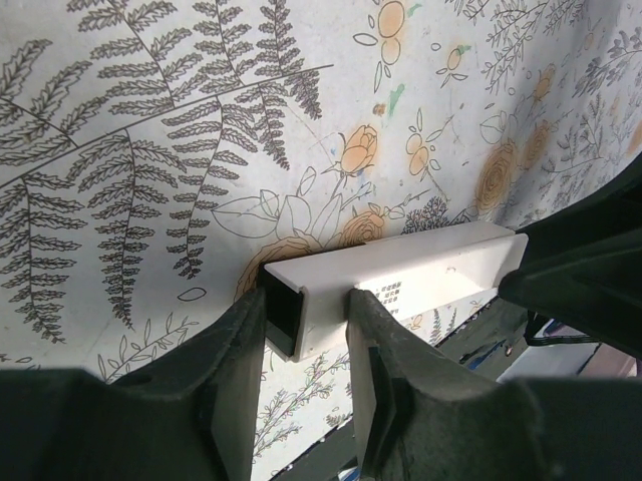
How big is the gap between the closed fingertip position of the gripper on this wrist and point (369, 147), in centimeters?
6.0

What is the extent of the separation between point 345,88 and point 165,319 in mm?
93

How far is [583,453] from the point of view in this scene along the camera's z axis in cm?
3.0

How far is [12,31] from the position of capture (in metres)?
0.081

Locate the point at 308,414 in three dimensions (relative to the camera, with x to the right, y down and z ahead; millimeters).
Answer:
(-6, 86, 212)

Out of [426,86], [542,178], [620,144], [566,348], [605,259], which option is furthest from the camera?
[566,348]

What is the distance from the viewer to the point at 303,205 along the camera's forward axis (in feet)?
0.495

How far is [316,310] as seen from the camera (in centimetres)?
13.9

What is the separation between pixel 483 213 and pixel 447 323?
0.077 m

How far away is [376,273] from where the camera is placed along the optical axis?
0.156 m

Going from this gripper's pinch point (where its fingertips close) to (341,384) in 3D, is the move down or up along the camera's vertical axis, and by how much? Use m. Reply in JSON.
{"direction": "down", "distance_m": 0.054}

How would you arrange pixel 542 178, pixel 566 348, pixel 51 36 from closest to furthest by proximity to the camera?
pixel 51 36 → pixel 542 178 → pixel 566 348

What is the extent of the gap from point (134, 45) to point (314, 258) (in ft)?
0.287

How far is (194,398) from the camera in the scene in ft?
0.179

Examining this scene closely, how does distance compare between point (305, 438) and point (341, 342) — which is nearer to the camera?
point (341, 342)

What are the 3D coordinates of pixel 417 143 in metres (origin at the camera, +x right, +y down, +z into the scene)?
(0.040, -0.040, 0.180)

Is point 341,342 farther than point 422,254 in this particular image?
No

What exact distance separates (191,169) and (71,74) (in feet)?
0.118

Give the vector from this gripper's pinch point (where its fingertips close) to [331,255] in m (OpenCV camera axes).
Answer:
(0.007, -0.015, 0.012)

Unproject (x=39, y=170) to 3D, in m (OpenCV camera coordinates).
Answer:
(-0.062, -0.015, 0.093)

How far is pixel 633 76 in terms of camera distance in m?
0.324

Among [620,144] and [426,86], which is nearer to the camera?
[426,86]

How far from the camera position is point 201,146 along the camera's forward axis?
0.116m

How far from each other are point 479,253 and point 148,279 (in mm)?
146

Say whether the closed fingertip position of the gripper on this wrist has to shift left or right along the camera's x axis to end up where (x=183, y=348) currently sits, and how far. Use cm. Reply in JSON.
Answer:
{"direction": "left", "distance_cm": 2.5}

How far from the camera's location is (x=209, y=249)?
0.132 meters

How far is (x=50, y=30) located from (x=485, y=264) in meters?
0.190
